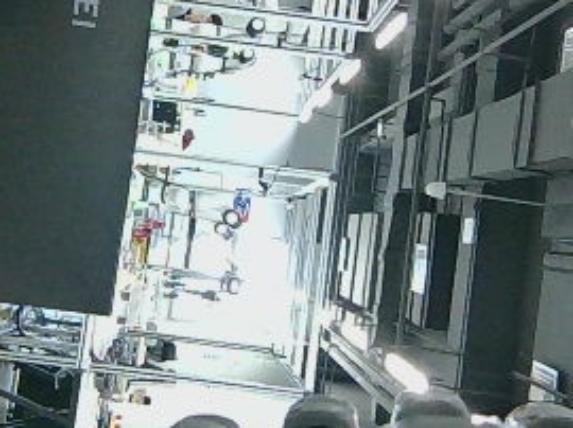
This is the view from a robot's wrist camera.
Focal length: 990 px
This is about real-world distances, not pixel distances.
spatial distance pixel <64, 151> to pixel <122, 109> = 5 centimetres
point-to-point distance pixel <126, 18>–pixel <18, 259> = 20 centimetres
depth reading for pixel <28, 20> = 72 centimetres
range pixel <22, 83> to pixel <28, 20> = 5 centimetres
distance camera to pixel <81, 68> = 72 centimetres
depth reading for pixel <126, 18> = 72 centimetres
